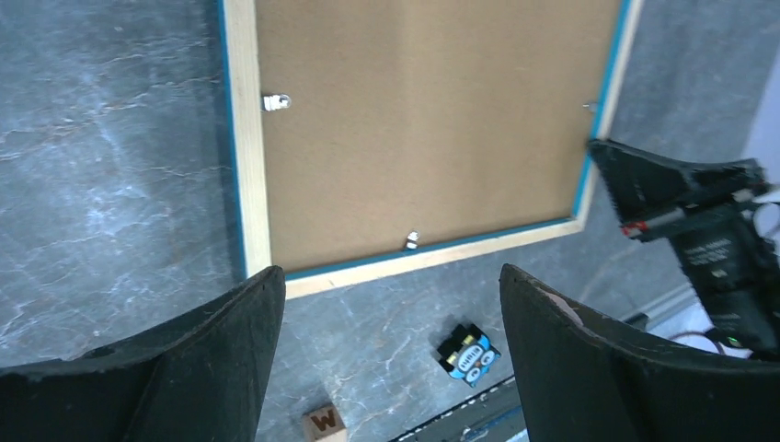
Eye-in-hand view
How far do the arm's fingertips sit from the wooden cube at pixel (x=323, y=424)? Tell me briefly. Around 0.247 m, I'd say.
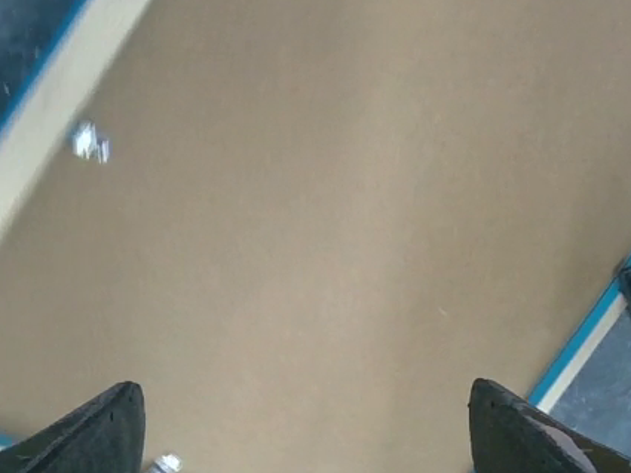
How far do the arm's fingertips sit from the board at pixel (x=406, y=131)? Tell me briefly. Around 0.169 m, I'd say.
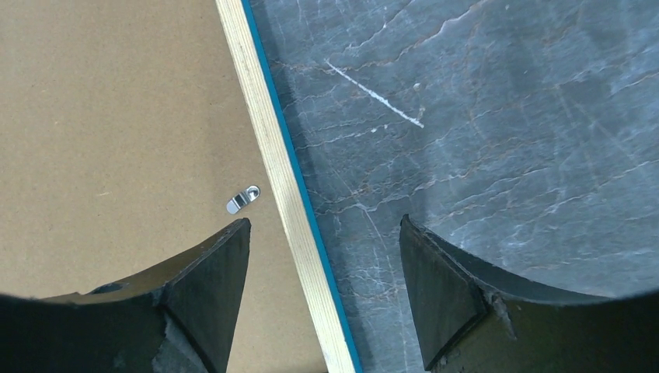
How far do the arm's fingertips sit from the small metal clip? Tell me briefly. Around 0.067 m, I'd say.
